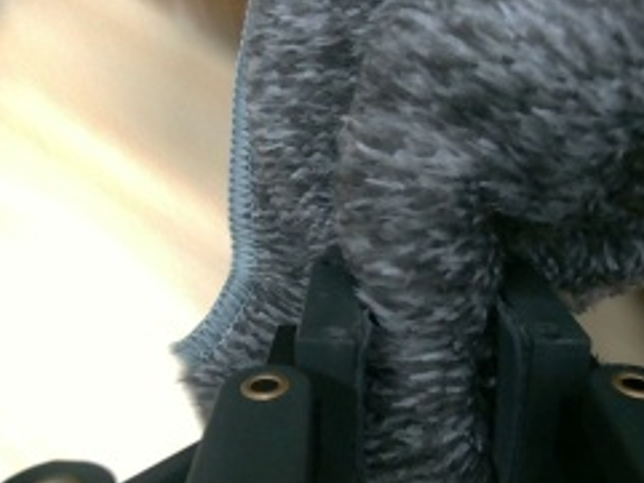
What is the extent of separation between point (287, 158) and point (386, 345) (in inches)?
1.38

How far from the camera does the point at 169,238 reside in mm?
197

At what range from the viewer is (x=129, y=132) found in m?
0.213

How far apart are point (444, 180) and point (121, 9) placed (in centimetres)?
19.5

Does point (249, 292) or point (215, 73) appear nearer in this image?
point (249, 292)

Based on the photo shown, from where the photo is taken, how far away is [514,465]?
76 millimetres

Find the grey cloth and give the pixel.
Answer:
(562, 97)

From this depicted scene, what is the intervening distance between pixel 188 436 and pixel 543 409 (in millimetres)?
129

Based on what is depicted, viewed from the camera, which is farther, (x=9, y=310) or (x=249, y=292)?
(x=9, y=310)

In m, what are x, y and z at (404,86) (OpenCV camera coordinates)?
(0.011, -0.021, 0.079)

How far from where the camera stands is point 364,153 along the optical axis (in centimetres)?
8.2

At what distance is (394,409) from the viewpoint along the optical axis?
8.3 cm

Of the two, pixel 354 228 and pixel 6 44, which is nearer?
pixel 354 228

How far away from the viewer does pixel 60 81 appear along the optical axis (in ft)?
0.734

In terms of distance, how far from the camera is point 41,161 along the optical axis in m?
0.214

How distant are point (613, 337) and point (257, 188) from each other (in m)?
0.125

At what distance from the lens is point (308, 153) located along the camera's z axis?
96 millimetres

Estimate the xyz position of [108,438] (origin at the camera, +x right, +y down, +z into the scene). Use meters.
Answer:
(-0.064, 0.060, 0.180)
